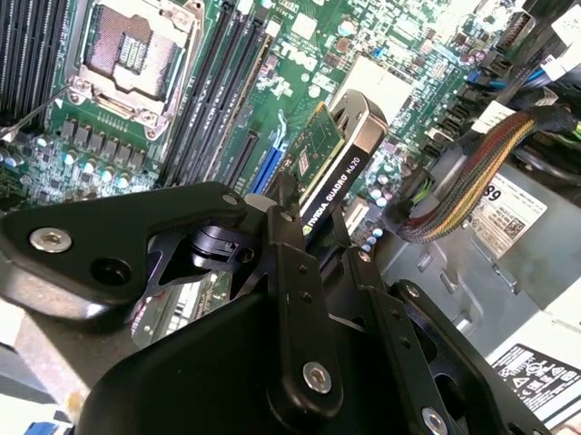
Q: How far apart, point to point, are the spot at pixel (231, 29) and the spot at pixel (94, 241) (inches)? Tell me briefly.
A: ~8.1 inches
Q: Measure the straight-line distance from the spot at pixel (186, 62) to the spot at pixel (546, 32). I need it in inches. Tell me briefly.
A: roughly 8.8 inches
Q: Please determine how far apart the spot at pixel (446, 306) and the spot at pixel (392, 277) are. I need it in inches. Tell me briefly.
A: roughly 2.5 inches
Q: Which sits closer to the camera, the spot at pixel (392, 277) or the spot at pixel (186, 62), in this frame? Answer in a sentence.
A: The spot at pixel (186, 62) is nearer the lens.
